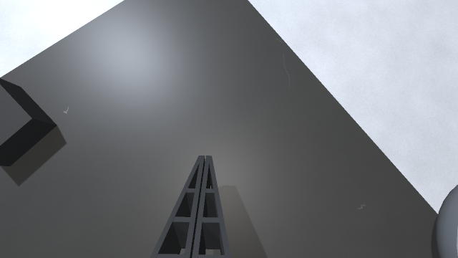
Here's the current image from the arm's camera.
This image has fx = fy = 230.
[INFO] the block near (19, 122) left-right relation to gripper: left
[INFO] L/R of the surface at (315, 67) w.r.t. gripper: right
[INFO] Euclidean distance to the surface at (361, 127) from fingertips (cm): 9.0
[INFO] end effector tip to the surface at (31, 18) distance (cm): 13.5
